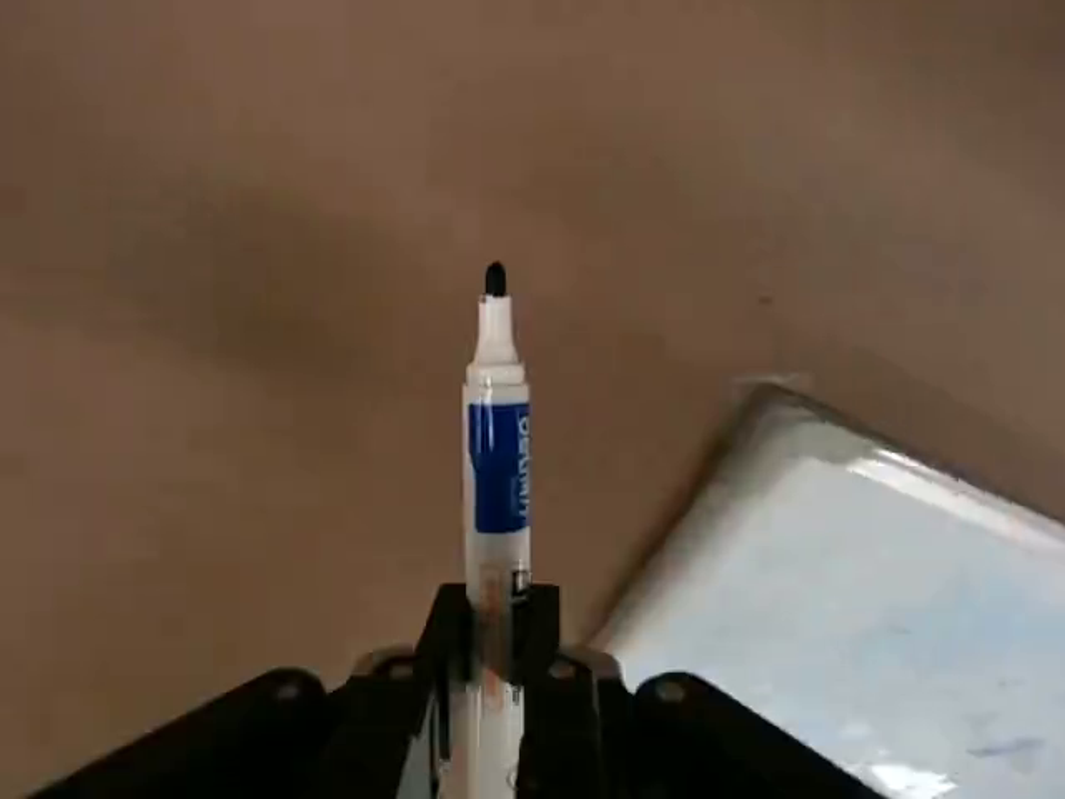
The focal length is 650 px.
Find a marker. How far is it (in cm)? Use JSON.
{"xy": [496, 390], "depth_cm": 13.4}
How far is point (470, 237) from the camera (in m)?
0.221
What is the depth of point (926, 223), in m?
0.230
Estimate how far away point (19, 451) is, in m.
0.248
